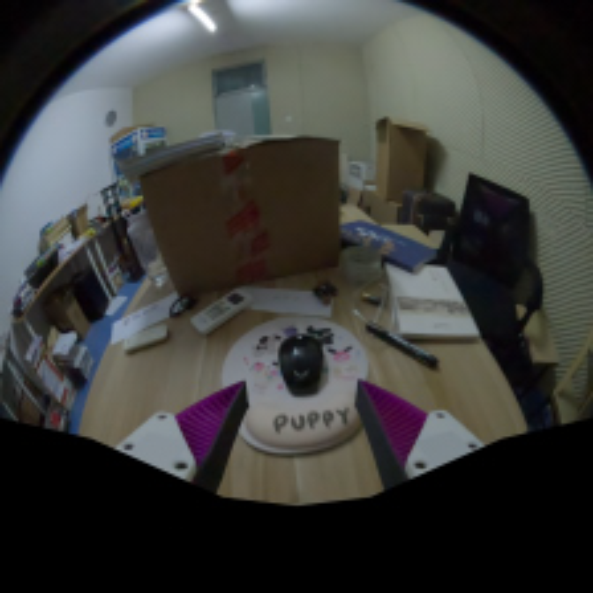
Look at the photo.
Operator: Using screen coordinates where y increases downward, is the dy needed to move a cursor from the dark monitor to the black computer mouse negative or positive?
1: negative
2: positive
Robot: 2
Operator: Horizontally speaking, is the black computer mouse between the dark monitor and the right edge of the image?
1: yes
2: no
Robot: 2
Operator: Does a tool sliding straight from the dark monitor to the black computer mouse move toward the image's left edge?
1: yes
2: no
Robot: 1
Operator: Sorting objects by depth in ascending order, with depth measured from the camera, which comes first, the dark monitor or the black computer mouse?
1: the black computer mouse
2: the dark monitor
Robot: 1
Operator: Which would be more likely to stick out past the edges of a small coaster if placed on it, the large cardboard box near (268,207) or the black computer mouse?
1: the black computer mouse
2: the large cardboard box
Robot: 2
